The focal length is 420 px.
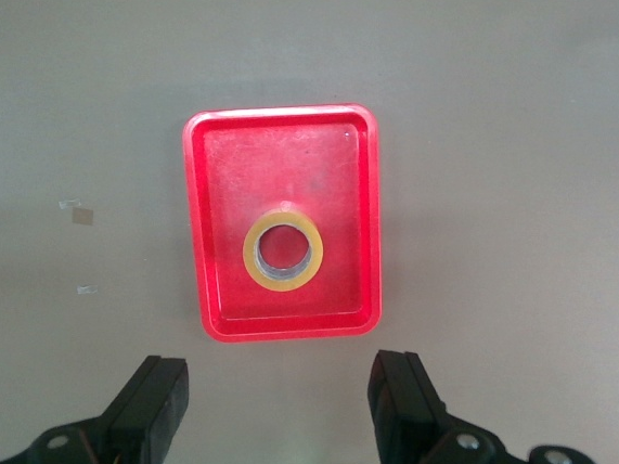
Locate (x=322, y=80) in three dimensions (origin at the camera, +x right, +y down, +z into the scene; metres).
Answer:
(0.018, -0.209, 0.578)

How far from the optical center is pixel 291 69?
22.62 inches

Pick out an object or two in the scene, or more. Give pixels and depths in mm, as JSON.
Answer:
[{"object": "red tray", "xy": [197, 228], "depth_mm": 590}, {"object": "tape", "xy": [252, 252], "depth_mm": 580}]

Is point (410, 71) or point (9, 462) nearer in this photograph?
point (9, 462)

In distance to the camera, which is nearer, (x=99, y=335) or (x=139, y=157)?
(x=139, y=157)

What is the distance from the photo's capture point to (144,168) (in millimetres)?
596

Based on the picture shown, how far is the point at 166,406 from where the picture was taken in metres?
0.18

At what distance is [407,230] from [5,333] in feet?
2.07

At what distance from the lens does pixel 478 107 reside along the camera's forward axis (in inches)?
23.23

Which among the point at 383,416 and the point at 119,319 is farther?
the point at 119,319

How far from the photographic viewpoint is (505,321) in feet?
2.15

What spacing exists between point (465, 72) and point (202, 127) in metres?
0.37

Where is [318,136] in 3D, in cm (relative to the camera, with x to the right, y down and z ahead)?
(1.2, -13.5, 59.2)

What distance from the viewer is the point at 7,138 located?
1.910 feet

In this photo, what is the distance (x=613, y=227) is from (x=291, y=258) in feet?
1.60

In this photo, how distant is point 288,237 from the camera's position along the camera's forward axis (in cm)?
62.0

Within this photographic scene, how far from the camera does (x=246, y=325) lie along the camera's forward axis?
2.080 ft

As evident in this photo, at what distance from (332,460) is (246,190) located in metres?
0.47
